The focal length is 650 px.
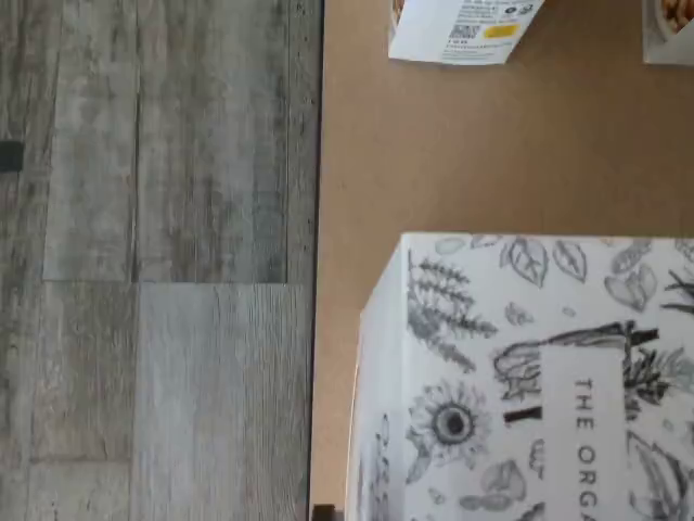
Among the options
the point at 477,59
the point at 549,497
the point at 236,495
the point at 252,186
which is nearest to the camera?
the point at 549,497

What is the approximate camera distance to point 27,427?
35.6cm

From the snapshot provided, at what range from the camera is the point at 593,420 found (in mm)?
116

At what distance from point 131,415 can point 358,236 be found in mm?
165

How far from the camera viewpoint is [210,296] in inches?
14.68

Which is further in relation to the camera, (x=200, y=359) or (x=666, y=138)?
(x=200, y=359)

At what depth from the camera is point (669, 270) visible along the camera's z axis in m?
0.12

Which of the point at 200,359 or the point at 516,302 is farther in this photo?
the point at 200,359

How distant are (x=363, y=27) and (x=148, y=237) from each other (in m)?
0.17

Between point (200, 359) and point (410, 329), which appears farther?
point (200, 359)

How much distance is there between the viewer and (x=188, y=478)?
35.8 cm

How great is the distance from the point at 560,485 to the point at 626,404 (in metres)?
0.02

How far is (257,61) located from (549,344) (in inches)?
12.75

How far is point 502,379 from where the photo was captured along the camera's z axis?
4.65 inches

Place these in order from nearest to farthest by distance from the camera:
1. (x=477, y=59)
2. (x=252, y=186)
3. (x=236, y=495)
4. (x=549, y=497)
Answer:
1. (x=549, y=497)
2. (x=477, y=59)
3. (x=236, y=495)
4. (x=252, y=186)

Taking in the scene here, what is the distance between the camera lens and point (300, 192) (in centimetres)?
38.6

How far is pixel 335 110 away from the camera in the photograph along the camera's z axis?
317 millimetres

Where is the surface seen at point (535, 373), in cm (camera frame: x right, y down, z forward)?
(3.2, 1.8, 11.8)

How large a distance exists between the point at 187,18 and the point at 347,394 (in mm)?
250

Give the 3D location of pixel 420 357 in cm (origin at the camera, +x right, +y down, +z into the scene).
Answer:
(1.2, 1.6, 12.0)

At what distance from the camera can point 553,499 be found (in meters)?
0.11

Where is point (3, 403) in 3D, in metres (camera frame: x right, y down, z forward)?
(-0.191, 0.071, 0.357)

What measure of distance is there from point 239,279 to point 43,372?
0.381 feet
